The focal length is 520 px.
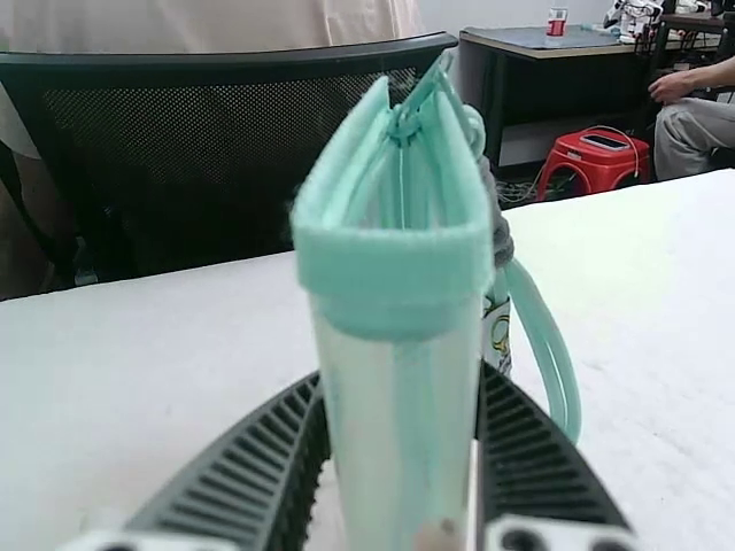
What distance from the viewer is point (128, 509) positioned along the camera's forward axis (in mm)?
280

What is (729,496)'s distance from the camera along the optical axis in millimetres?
285

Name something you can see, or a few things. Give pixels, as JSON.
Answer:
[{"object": "pouch", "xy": [396, 333]}, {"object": "small tag", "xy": [496, 326]}, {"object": "black mesh chair", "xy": [172, 139]}]

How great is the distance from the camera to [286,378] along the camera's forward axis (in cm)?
35.8
